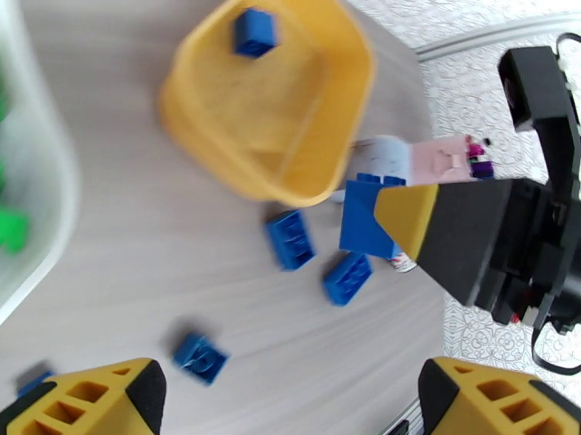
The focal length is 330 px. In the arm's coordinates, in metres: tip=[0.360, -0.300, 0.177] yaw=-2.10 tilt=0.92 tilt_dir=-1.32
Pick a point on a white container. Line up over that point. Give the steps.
White container: pixel (34, 147)
Where the gripper would land: (125, 314)
Error right in the image ≈ -0.081 m
Error up in the image ≈ 0.108 m
Image right, in the arm's axes = (cos(yaw), sin(yaw)) = (cos(-2.10), sin(-2.10)) = (-0.505, -0.863)
Image up, in the arm's axes = (-sin(yaw), cos(yaw)) = (0.863, -0.505)
Move = error right * image right + error up * image up = -0.081 * (-0.505, -0.863) + 0.108 * (0.863, -0.505) = (0.134, 0.015) m
Target = tip + move = (0.360, -0.300) + (0.134, 0.015) = (0.494, -0.285) m
Length of the move = sqrt(0.134^2 + 0.015^2) = 0.135 m
Lined up before the move (within 0.02 m)? 0.135 >= 0.02, so no
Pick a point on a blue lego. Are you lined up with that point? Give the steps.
Blue lego: pixel (255, 26)
Where the gripper would land: (125, 314)
Error right in the image ≈ 0.073 m
Error up in the image ≈ 0.246 m
Image right, in the arm's axes = (cos(yaw), sin(yaw)) = (cos(-2.10), sin(-2.10)) = (-0.505, -0.863)
Image up, in the arm's axes = (-sin(yaw), cos(yaw)) = (0.863, -0.505)
Move = error right * image right + error up * image up = 0.073 * (-0.505, -0.863) + 0.246 * (0.863, -0.505) = (0.175, -0.187) m
Target = tip + move = (0.360, -0.300) + (0.175, -0.187) = (0.535, -0.487) m
Length of the move = sqrt(0.175^2 + (-0.187)^2) = 0.256 m
Lined up (within 0.02 m)? 0.256 >= 0.02, so no
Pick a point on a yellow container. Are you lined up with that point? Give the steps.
Yellow container: pixel (270, 123)
Where the gripper would land: (125, 314)
Error right in the image ≈ 0.129 m
Error up in the image ≈ 0.176 m
Image right, in the arm's axes = (cos(yaw), sin(yaw)) = (cos(-2.10), sin(-2.10)) = (-0.505, -0.863)
Image up, in the arm's axes = (-sin(yaw), cos(yaw)) = (0.863, -0.505)
Move = error right * image right + error up * image up = 0.129 * (-0.505, -0.863) + 0.176 * (0.863, -0.505) = (0.087, -0.200) m
Target = tip + move = (0.360, -0.300) + (0.087, -0.200) = (0.447, -0.500) m
Length of the move = sqrt(0.087^2 + (-0.200)^2) = 0.218 m
Lined up (within 0.02 m)? 0.218 >= 0.02, so no
